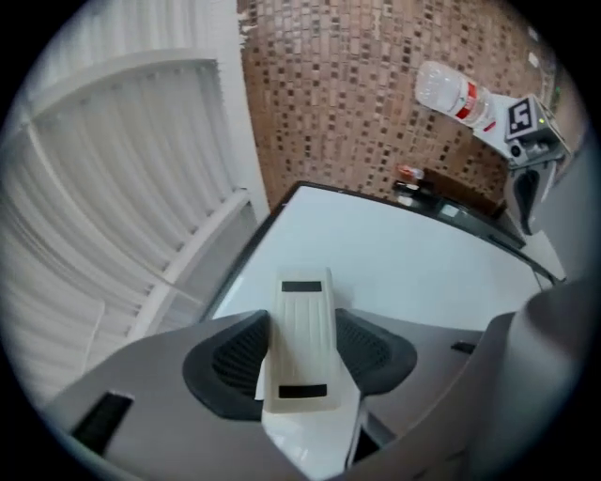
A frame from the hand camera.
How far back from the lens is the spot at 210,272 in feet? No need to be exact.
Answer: In this image, the depth of the spot at 210,272 is roughly 6 feet.
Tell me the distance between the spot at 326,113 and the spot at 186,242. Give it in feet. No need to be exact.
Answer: A string stretched from the spot at 326,113 to the spot at 186,242 would measure 6 feet.
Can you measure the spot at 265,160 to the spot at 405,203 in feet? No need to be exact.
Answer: The vector from the spot at 265,160 to the spot at 405,203 has a length of 5 feet.
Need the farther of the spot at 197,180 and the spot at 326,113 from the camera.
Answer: In this photo, of the spot at 197,180 and the spot at 326,113, the more distant one is the spot at 197,180.
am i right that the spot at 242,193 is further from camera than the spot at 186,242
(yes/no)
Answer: Yes.
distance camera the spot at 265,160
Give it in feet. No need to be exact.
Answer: Seen from the camera, the spot at 265,160 lies at a depth of 4 feet.
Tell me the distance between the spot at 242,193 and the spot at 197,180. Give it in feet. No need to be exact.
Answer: The segment joining the spot at 242,193 and the spot at 197,180 has a length of 2 feet.
